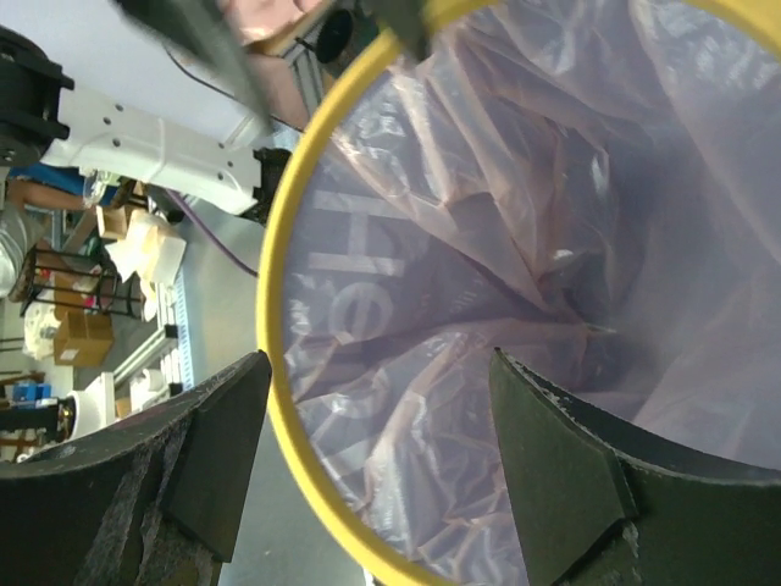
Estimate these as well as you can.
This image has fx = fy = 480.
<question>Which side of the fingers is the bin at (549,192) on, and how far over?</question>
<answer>Right by 9.9 cm.</answer>
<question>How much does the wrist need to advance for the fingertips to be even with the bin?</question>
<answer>14.9 cm.</answer>
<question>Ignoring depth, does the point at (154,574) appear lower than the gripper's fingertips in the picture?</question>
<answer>Yes.</answer>
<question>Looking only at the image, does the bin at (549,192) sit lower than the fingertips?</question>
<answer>No.</answer>
